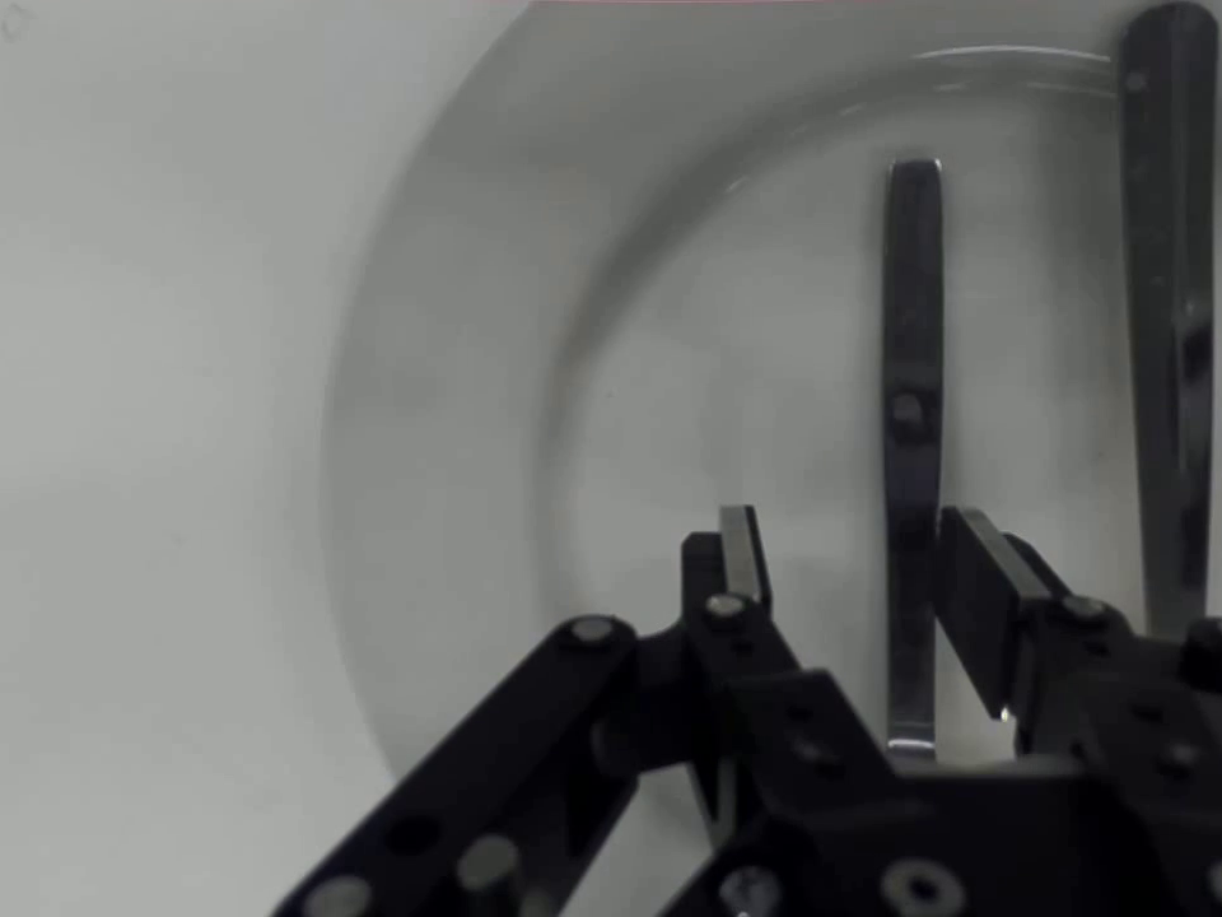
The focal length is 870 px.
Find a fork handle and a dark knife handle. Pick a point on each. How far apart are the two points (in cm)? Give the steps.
Fork handle: pixel (1169, 293), depth ≈ 15.8 cm
Dark knife handle: pixel (915, 319), depth ≈ 17.2 cm
Gap in the image plane ≈ 4.2 cm
Depth gap = 17.2 - 15.8 = 1.4 cm
Straight-line distance = √(gap in the image plane² + depth gap²) = √(4.2² + 1.4²) = 4.4 cm
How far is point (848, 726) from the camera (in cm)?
9.2
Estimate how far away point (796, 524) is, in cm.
18.4
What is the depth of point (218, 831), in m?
0.216
